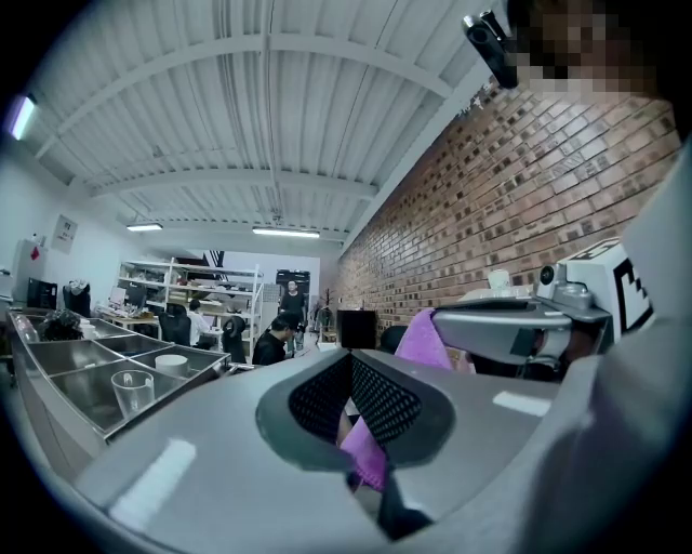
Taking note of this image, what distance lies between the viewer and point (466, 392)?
52 mm

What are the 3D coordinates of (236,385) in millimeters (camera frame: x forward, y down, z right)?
(57, 54, -51)

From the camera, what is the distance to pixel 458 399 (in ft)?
0.159

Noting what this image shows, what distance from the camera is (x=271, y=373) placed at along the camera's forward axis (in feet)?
0.231

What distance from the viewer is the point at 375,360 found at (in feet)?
0.297

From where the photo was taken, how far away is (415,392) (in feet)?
0.189

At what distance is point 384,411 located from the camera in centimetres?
6.9

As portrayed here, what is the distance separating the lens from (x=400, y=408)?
61mm

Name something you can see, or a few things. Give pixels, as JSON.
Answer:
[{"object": "cloth", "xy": [368, 458]}, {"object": "clear cup", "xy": [131, 388]}]

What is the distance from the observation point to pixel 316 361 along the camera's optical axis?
0.085m
